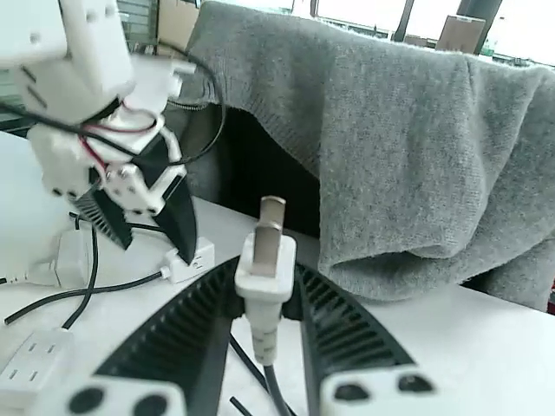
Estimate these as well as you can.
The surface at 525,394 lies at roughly 33.0cm from the camera.
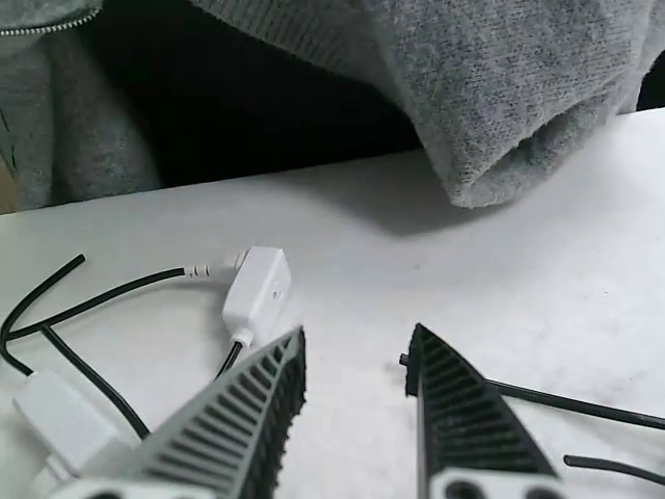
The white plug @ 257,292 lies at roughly 22.7cm from the camera.
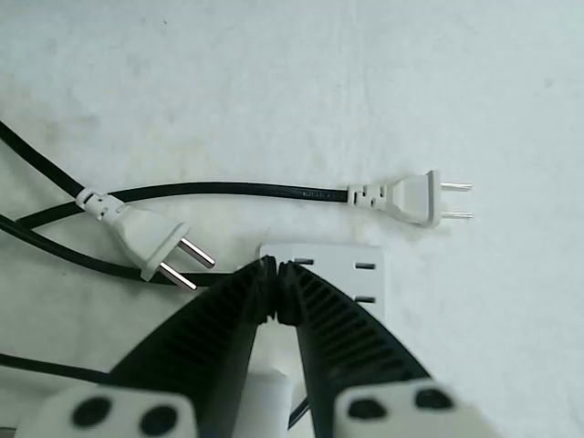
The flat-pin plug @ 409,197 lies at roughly 17.5cm from the camera.
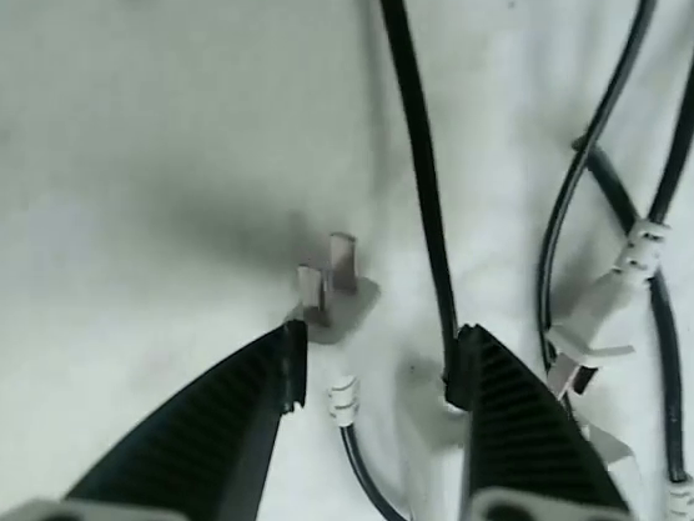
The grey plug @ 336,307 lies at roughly 13.8cm from the camera.
